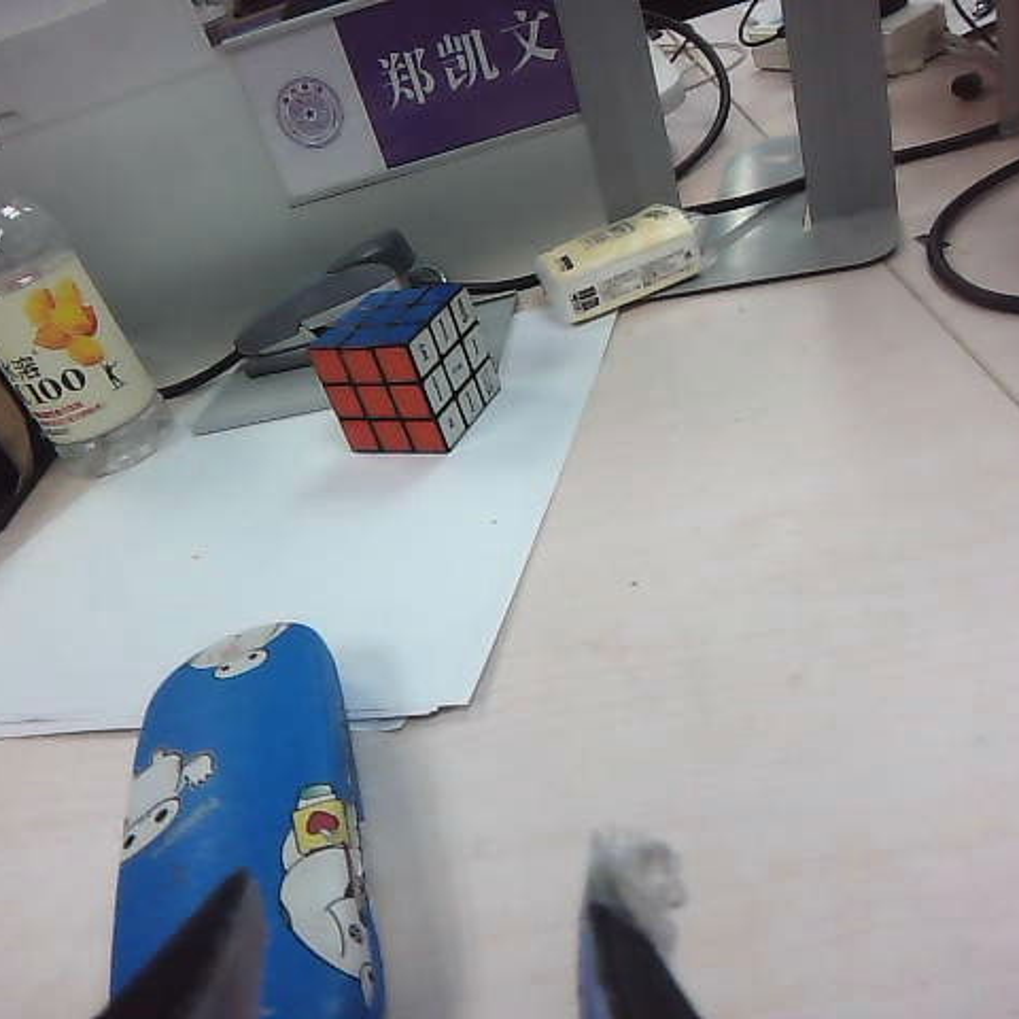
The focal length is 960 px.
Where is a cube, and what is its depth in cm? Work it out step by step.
Pixel: (404, 366)
Endpoints: (330, 403), (485, 343)
Apparent size = sqrt((485 - 330)^2 + (403 - 343)^2) = 166 px
True size: about 7.8 cm
Distance = focal length * true size / apparent size = 960 * 7.8 / 166 = 45.1 cm
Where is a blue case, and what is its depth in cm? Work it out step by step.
Pixel: (245, 769)
Endpoints: (126, 821), (361, 821)
Apparent size = 361 - 126 = 235 px
True size: about 6.5 cm
Distance = focal length * true size / apparent size = 960 * 6.5 / 235 = 26.6 cm
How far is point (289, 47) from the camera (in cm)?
50.5
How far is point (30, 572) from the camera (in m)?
0.47
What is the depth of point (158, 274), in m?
0.59
